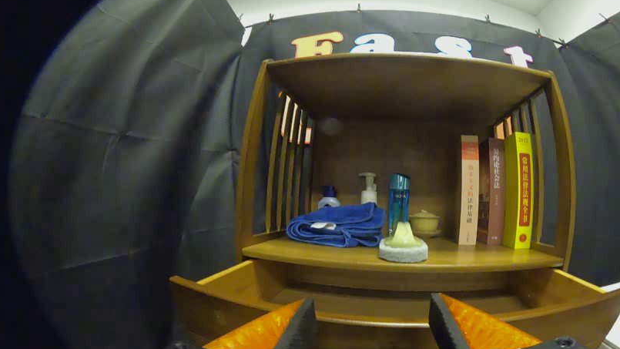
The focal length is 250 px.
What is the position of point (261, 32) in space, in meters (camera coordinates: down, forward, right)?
(-1.144, 1.498, -0.411)

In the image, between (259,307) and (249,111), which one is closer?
(259,307)

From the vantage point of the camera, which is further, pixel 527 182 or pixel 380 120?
pixel 380 120

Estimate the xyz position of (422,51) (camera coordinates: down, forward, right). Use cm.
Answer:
(-81.1, 114.5, 56.1)

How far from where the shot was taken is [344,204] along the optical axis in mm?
750

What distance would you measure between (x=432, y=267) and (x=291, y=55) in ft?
4.784

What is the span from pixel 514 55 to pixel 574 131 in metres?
0.661

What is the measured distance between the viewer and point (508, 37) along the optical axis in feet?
3.425

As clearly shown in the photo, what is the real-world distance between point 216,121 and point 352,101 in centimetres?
83.9

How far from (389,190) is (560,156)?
490 mm

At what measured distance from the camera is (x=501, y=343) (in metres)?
0.056

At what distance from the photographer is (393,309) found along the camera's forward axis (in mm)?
377

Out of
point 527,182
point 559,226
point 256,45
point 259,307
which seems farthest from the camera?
point 256,45

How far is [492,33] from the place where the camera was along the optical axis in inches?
42.50

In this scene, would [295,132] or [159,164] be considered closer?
[295,132]

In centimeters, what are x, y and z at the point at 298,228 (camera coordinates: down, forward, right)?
(12.5, 50.7, -2.6)

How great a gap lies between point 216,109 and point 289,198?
0.865m

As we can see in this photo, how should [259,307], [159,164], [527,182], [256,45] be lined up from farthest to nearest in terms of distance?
[256,45] > [159,164] > [527,182] > [259,307]

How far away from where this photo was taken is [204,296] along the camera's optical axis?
0.235m

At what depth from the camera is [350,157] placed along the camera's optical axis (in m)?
0.768

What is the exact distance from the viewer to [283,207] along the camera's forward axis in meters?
0.602

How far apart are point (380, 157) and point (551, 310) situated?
2.153ft

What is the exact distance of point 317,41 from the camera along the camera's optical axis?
1.340 metres
